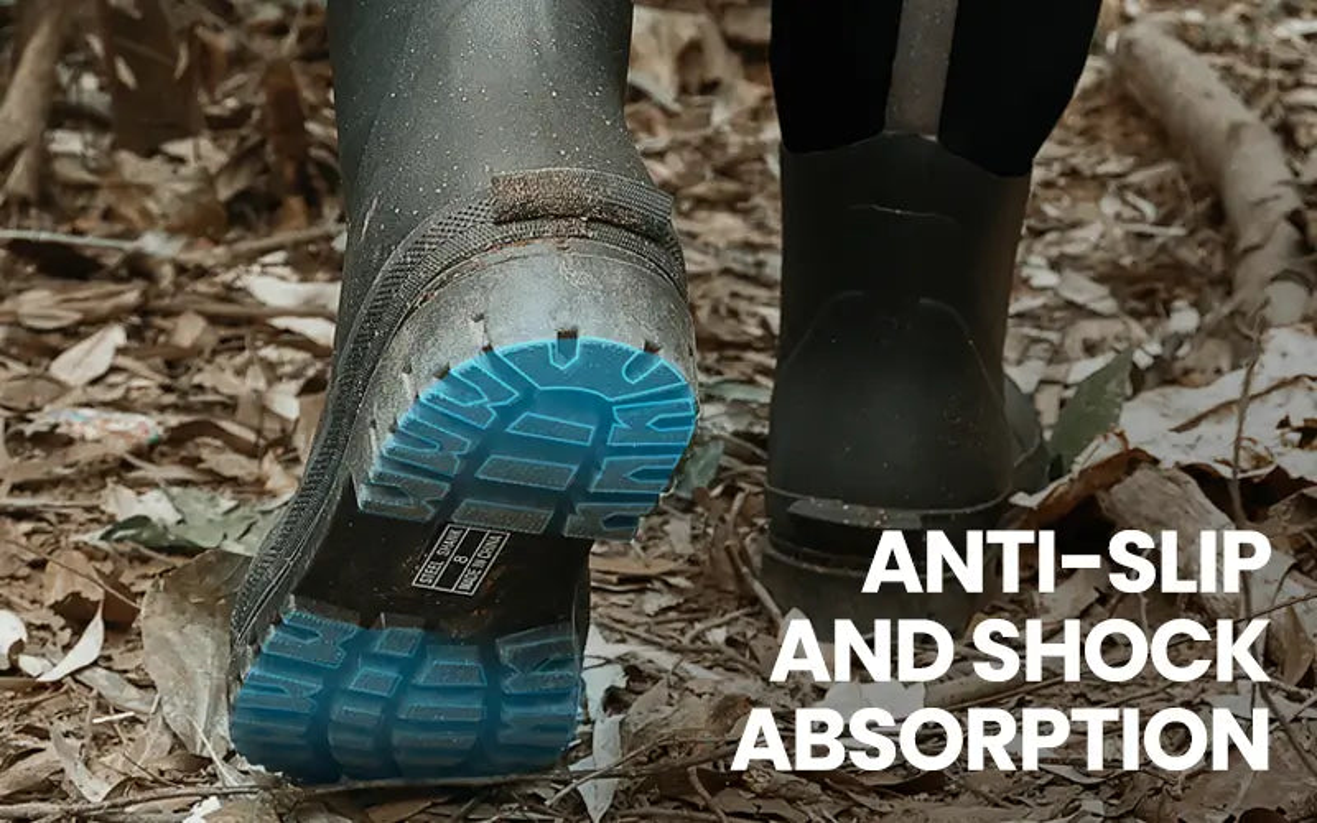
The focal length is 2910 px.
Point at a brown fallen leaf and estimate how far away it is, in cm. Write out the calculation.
Pixel: (193, 647)
Endpoints: (191, 753), (198, 557)
Span in pixels = √((198 - 191)² + (753 - 557)²) = 196 px
Real span ≈ 6.9 cm
Distance from the camera = focal length · real span / span in pixels = 2910 · 6.9 / 196 = 102.4 cm
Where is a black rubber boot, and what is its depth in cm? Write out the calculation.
Pixel: (891, 367)
Endpoints: (861, 619), (911, 135)
Span in pixels = √((911 - 861)² + (619 - 135)²) = 487 px
Real span ≈ 18.2 cm
Distance from the camera = focal length · real span / span in pixels = 2910 · 18.2 / 487 = 108.8 cm
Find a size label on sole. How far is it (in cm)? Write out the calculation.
Pixel: (460, 560)
Endpoints: (415, 586), (507, 532)
Span in pixels = √((507 - 415)² + (586 - 532)²) = 107 px
Real span ≈ 3.2 cm
Distance from the camera = focal length · real span / span in pixels = 2910 · 3.2 / 107 = 87.0 cm
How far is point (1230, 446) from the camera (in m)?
1.20
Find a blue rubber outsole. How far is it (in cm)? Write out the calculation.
Pixel: (494, 479)
Endpoints: (326, 779), (629, 348)
Span in pixels = √((629 - 326)² + (779 - 348)²) = 527 px
Real span ≈ 15.6 cm
Distance from the camera = focal length · real span / span in pixels = 2910 · 15.6 / 527 = 86.1 cm
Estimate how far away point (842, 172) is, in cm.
108.3
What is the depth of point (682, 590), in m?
1.18
